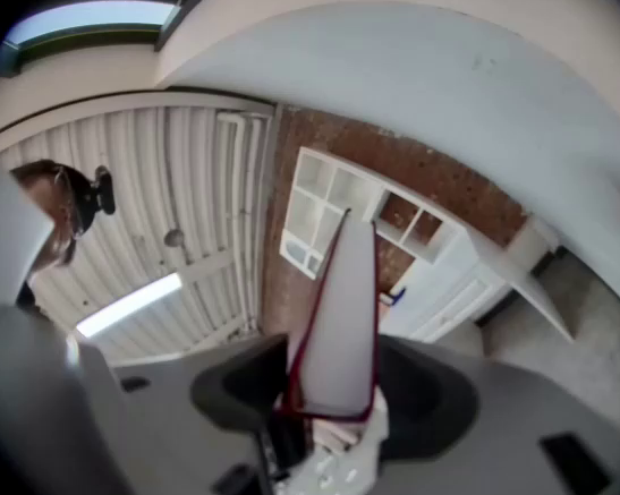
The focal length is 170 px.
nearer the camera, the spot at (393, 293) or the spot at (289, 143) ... The spot at (393, 293)
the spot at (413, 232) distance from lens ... 3.6 feet
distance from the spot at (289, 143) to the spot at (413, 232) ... 4.5 feet
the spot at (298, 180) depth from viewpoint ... 4.1 feet
